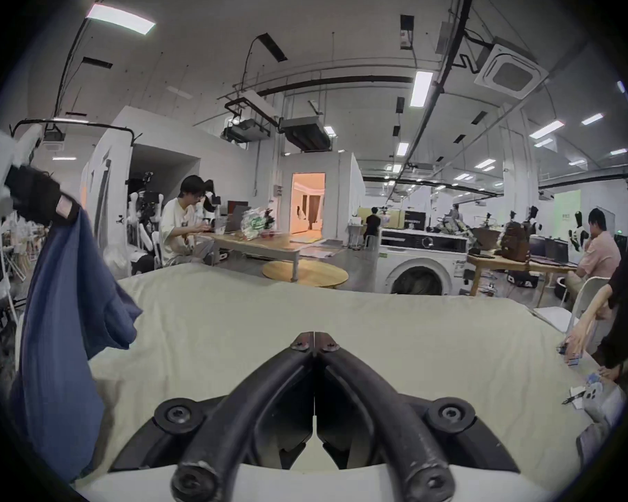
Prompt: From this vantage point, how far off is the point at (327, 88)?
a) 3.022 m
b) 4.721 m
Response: b

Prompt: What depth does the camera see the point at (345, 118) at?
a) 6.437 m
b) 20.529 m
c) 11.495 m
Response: a

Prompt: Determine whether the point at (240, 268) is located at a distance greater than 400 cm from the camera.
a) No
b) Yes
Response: a

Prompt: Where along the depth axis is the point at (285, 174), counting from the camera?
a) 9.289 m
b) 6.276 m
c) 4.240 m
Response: b

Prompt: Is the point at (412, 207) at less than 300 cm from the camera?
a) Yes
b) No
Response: b

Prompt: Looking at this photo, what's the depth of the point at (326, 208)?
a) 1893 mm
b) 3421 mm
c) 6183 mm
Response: c

